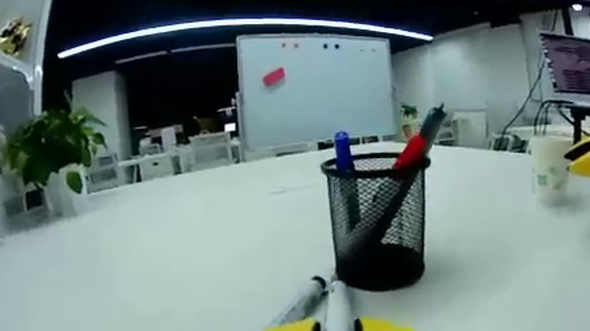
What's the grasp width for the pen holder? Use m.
I'd say 0.071 metres.
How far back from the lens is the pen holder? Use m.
It's 0.192 metres away.
